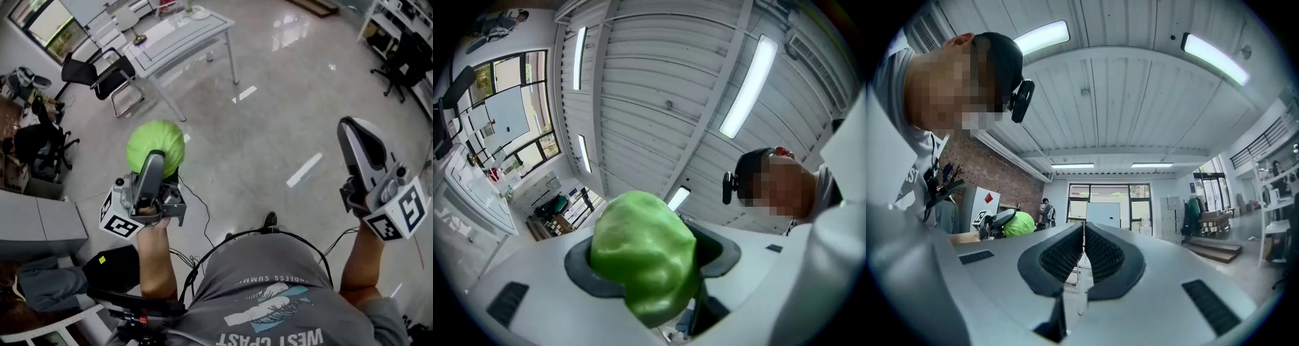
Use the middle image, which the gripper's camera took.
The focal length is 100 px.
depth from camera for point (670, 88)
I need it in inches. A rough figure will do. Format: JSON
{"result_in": 46}
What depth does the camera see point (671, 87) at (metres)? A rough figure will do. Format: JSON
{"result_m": 1.14}
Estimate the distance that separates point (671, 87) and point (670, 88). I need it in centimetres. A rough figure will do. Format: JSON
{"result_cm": 2}
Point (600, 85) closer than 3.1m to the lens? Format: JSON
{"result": true}
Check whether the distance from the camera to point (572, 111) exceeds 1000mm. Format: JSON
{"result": true}
